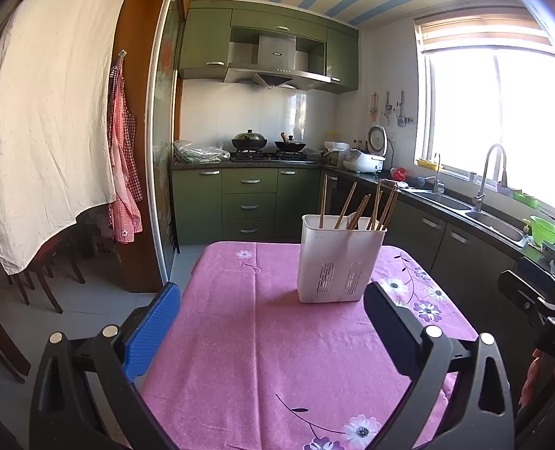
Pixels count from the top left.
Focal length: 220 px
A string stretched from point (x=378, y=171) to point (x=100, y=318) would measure 2.3 m.
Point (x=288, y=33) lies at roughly 1.5 m from the camera.
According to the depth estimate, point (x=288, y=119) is 2.2 m from the camera.
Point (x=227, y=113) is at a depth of 2.0 m.
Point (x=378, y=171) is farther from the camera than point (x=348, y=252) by 1.3 m.
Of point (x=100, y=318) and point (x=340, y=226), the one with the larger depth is point (x=100, y=318).
